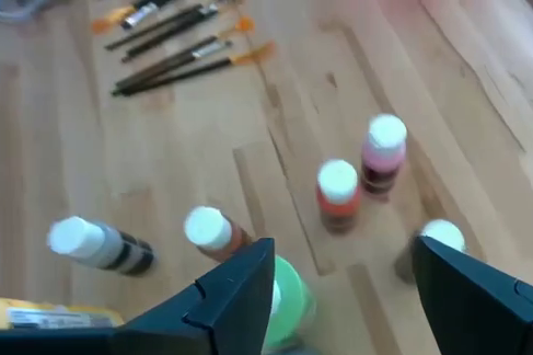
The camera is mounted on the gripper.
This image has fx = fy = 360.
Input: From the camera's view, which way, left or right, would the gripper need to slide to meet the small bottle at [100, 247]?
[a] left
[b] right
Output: [a]
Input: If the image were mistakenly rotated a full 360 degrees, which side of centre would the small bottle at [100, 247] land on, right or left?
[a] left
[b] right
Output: [a]
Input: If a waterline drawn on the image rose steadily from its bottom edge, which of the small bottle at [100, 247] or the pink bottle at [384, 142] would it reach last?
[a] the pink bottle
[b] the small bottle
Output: [a]
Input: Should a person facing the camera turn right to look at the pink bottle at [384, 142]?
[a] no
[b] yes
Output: [a]
